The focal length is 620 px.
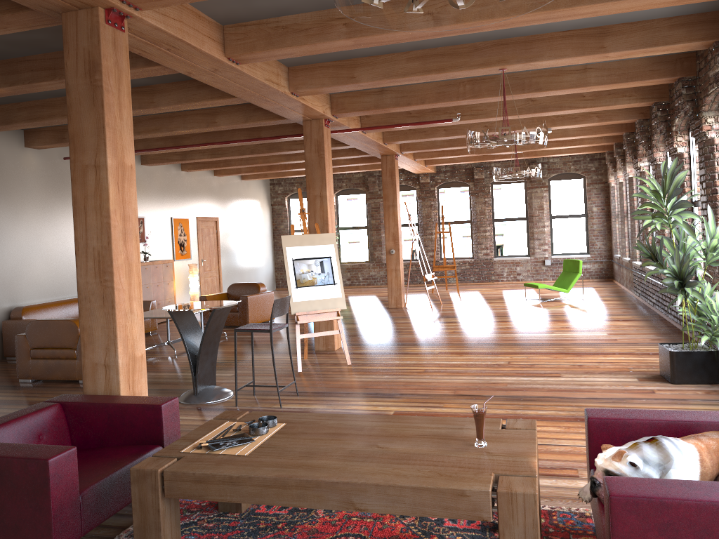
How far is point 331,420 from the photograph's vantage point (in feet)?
10.9

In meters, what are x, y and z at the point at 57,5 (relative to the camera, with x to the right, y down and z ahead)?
(-1.91, -1.49, 3.94)

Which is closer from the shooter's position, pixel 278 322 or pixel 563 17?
pixel 563 17

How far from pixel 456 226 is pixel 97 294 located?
1383 cm

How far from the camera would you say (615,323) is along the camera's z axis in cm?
926

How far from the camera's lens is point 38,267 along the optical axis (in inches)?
381

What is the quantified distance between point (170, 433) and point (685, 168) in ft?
24.4

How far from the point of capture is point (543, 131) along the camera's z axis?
6020mm

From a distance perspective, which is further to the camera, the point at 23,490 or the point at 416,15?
the point at 23,490

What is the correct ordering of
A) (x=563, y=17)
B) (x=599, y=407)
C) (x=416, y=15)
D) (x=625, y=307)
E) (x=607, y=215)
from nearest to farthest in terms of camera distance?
1. (x=416, y=15)
2. (x=563, y=17)
3. (x=599, y=407)
4. (x=625, y=307)
5. (x=607, y=215)

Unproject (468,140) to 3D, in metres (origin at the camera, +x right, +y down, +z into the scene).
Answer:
(1.09, -1.01, 6.22)

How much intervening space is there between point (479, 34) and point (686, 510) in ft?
15.8

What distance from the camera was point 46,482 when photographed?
9.23 feet

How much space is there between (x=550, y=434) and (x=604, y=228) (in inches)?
494

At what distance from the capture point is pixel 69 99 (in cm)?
405

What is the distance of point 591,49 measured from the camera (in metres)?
5.93

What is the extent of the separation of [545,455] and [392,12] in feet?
10.2

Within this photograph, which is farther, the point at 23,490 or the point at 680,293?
the point at 680,293

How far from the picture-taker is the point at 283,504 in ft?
8.44

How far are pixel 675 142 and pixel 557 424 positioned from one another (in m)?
5.22

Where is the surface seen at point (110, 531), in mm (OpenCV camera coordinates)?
(-1347, 1575, 3366)

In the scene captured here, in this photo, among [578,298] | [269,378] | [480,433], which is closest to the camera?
[480,433]

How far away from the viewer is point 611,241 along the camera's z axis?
1582 centimetres
